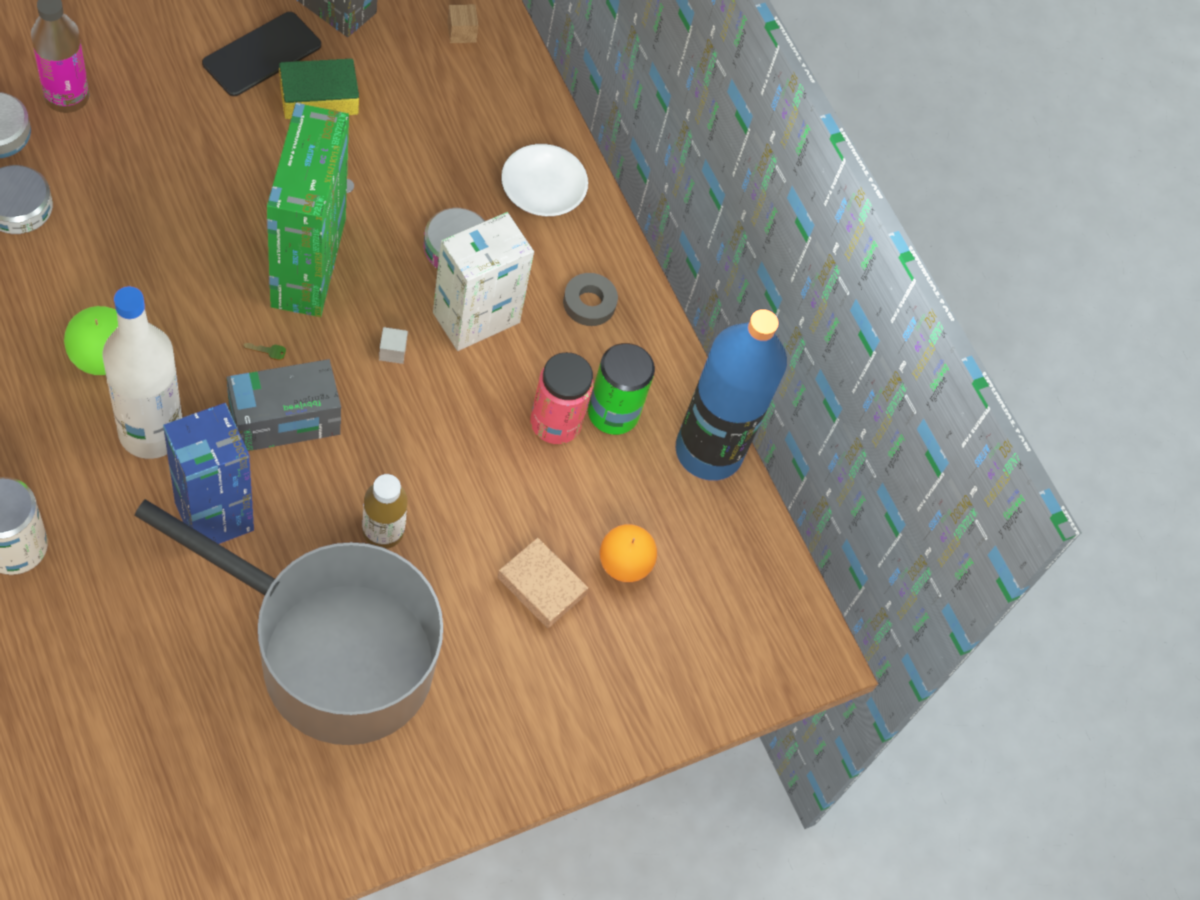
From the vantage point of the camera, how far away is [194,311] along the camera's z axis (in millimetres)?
2267

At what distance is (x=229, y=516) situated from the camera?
2081 millimetres

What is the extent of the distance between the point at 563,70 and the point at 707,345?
20.30 inches

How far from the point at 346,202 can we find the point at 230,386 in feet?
1.149

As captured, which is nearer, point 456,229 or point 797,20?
point 456,229

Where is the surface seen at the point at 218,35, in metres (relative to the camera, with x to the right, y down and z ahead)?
(-0.514, -0.559, 2.462)

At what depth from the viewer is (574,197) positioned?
2411mm

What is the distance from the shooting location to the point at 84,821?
77.47 inches

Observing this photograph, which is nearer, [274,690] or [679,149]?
[274,690]

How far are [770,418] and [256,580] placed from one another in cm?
80.2

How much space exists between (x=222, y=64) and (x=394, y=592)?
794mm

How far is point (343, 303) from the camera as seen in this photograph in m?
2.302

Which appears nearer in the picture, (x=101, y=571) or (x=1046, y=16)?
(x=101, y=571)

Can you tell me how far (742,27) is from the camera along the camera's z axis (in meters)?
2.192

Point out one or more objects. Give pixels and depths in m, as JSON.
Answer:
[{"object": "jar", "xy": [562, 398], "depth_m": 2.150}, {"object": "box", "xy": [285, 404], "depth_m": 2.145}]

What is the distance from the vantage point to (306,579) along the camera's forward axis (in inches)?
81.56

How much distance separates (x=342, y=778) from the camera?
6.655ft

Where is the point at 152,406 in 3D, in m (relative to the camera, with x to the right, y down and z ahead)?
(-0.505, -0.049, 2.060)
